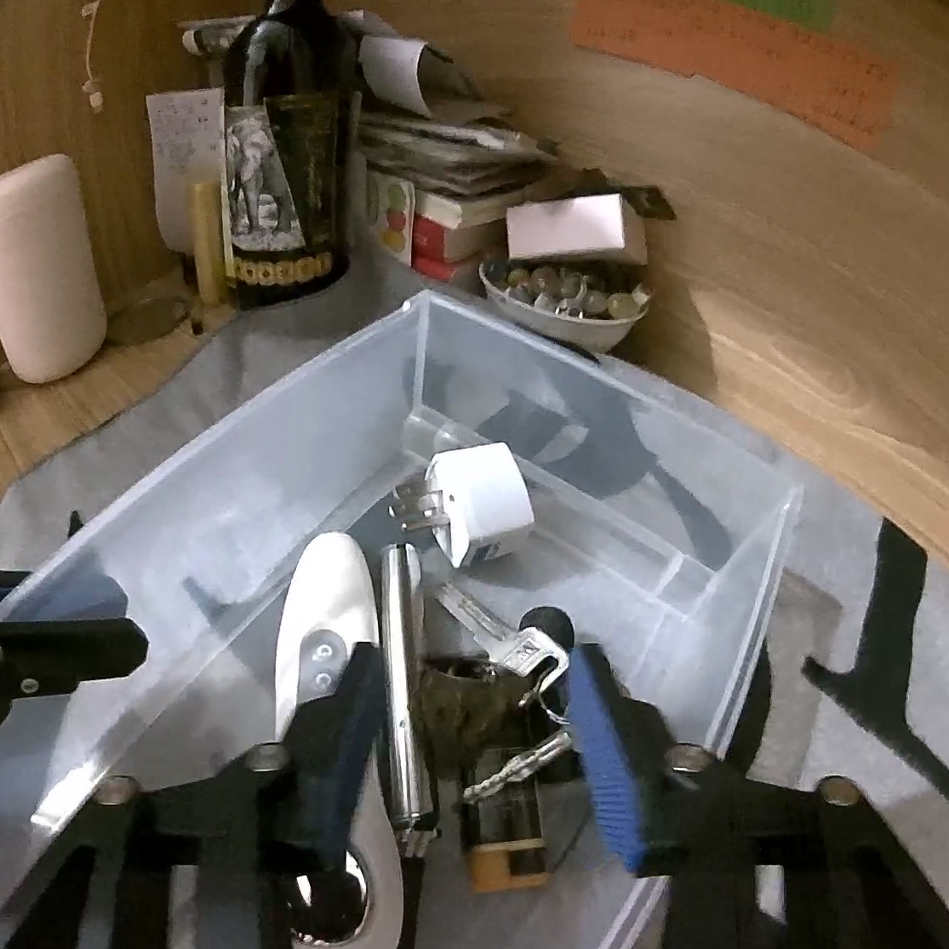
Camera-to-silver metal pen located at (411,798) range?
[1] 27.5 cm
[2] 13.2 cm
2
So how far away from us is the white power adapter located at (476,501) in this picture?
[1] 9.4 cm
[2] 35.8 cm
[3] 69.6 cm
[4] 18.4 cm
4
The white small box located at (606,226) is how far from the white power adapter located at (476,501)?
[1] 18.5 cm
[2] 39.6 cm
1
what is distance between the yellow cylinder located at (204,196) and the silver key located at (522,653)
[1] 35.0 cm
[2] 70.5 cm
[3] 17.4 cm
1
